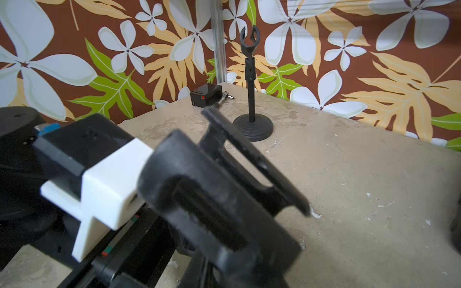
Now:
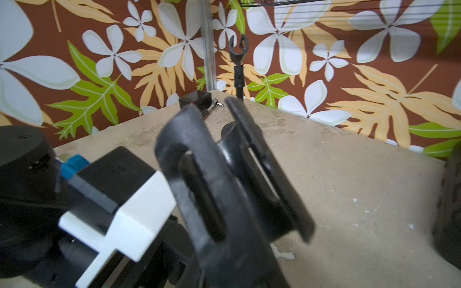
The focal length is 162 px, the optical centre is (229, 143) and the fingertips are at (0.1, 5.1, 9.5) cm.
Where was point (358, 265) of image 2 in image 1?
[369, 258]
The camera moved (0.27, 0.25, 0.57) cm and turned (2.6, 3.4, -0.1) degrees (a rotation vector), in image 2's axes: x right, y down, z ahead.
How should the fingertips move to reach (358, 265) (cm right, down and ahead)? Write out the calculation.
In image 1: (369, 258)
Lens distortion: small
Without the rotation = (369, 258) rotated by (-2.6, -3.4, 0.1) degrees = (357, 264)
Shift in x = 357 − 358 = -1 px, too small to triangulate
Depth ≈ 20.7 cm
Right of the camera ≈ 16.5 cm
Down from the camera ≈ 14.5 cm
From the fingertips = (right, down, depth) − fingertips = (16.5, 14.5, 20.7) − (0.1, 5.1, 9.5) = (16.4, 9.4, 11.2) cm
If I closed now, would that point be between the fingertips? no
